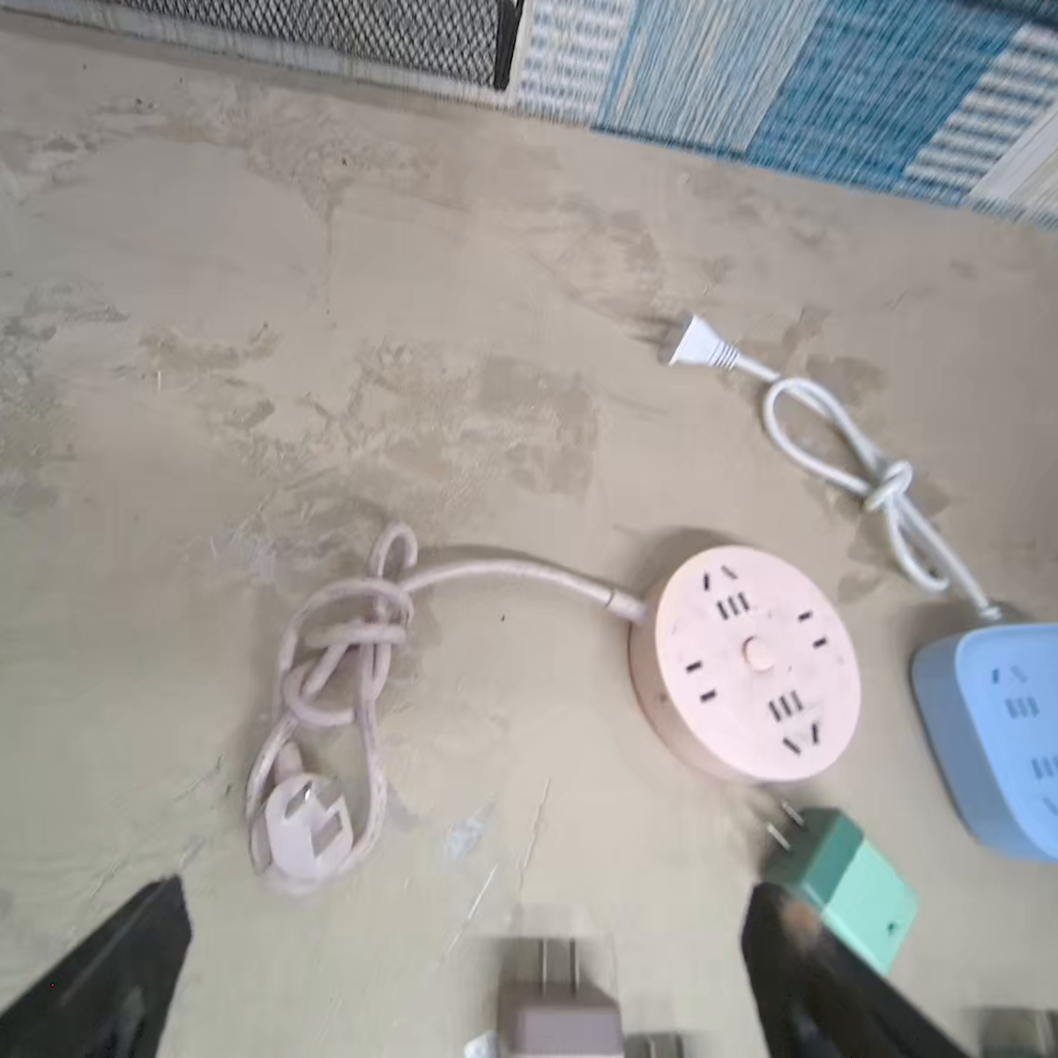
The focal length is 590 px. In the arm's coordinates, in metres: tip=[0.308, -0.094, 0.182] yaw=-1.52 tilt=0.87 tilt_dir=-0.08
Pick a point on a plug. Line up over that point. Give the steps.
Plug: pixel (301, 828)
Where the gripper would land: (393, 805)
Gap right in the image ~ -0.034 m
Gap up in the image ~ -0.005 m
Image right, in the arm's axes = (cos(yaw), sin(yaw)) = (cos(-1.52), sin(-1.52)) = (0.051, -0.999)
Image up, in the arm's axes = (-sin(yaw), cos(yaw)) = (0.999, 0.051)
Move = gap right * image right + gap up * image up = -0.034 * (0.051, -0.999) + (-0.005) * (0.999, 0.051) = (-0.007, 0.034) m
Goal = tip + move = (0.308, -0.094) + (-0.007, 0.034) = (0.301, -0.060) m
Length of the move = sqrt((-0.007)**2 + 0.034**2) = 0.035 m
Lined up already (within 0.02 m)? 0.035 >= 0.02, so no
